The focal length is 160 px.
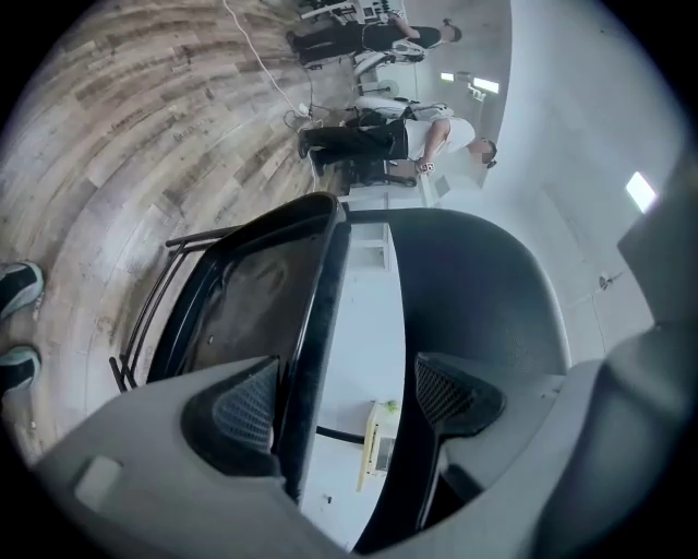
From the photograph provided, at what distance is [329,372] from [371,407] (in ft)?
1.861

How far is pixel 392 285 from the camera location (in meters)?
1.961

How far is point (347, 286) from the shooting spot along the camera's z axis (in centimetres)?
208.7

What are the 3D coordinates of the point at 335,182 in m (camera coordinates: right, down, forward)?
(-0.190, -1.385, 2.232)

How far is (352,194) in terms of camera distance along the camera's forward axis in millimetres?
2646

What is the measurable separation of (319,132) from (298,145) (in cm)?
23.8

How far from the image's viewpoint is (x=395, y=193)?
2411 millimetres

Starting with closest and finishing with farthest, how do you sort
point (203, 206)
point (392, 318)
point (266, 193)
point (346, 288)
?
point (203, 206) → point (266, 193) → point (392, 318) → point (346, 288)

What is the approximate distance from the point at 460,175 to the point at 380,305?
2506mm

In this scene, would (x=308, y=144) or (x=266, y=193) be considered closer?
(x=266, y=193)

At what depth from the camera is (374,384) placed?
1495mm

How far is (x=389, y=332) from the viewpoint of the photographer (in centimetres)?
171.3

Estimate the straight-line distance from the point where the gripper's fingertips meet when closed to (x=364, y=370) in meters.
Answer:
1.753

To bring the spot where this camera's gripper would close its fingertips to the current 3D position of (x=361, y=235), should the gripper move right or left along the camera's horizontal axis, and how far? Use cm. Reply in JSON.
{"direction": "right", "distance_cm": 19.0}

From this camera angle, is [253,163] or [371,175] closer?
[253,163]

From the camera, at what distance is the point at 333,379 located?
160.2cm

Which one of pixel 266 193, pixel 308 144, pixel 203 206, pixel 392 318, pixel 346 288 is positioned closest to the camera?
pixel 203 206

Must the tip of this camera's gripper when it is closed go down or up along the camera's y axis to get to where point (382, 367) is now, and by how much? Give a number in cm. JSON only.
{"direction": "down", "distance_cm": 89.0}

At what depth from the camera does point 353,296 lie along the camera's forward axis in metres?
2.004

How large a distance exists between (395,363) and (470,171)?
316.3 centimetres

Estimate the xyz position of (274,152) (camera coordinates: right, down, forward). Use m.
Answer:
(-0.547, -0.922, 0.988)

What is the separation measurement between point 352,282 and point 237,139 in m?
1.806

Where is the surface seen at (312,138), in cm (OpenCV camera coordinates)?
(-34.3, -133.2, 128.7)

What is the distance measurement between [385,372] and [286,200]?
1.853m

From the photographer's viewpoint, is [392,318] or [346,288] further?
[346,288]

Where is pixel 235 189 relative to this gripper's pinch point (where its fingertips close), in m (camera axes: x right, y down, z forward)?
(-0.629, -0.532, 0.626)

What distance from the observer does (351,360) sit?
1.659 metres
